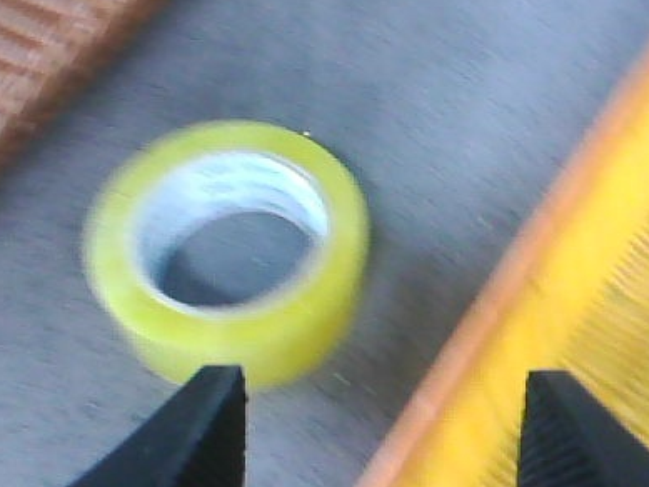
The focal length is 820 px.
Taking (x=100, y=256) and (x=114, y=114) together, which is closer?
(x=100, y=256)

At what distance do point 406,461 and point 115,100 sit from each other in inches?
9.94

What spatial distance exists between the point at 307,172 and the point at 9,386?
0.16 metres

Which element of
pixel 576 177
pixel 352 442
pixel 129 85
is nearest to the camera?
pixel 576 177

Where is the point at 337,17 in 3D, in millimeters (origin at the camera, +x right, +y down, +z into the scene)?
(8, -127, 459)

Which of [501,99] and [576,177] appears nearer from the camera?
[576,177]

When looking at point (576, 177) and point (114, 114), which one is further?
point (114, 114)

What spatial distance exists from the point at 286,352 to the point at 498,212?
0.14m

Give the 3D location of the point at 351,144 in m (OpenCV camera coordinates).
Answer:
(0.014, -0.051, 0.424)

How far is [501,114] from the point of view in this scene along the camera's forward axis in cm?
43.4

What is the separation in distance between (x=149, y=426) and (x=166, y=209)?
28.5cm

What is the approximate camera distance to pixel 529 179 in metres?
0.42

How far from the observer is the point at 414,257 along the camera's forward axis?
1.300 ft

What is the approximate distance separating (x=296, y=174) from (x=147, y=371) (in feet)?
0.35

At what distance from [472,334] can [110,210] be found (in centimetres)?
16.1

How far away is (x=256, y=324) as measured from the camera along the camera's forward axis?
329mm

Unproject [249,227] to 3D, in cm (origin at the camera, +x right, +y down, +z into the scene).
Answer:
(-3.6, -0.8, 40.2)

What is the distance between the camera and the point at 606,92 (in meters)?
0.44

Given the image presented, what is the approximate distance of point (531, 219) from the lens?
40.6 cm

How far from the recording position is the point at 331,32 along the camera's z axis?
45.4 centimetres

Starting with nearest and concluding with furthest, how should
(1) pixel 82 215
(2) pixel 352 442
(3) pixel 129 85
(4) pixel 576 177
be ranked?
(4) pixel 576 177 → (2) pixel 352 442 → (1) pixel 82 215 → (3) pixel 129 85

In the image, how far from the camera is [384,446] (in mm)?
355

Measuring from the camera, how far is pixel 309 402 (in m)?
0.36
